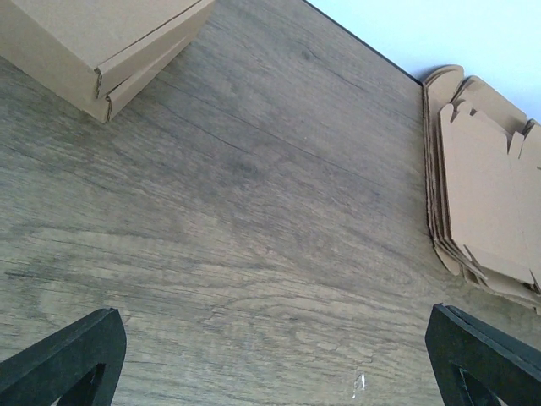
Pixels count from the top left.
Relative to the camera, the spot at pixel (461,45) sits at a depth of 20in.
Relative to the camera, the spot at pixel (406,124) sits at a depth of 19in.
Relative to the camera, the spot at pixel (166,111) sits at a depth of 11in.
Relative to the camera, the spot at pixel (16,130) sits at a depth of 9in.
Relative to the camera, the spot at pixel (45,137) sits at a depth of 9in.
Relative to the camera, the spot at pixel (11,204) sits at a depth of 8in.
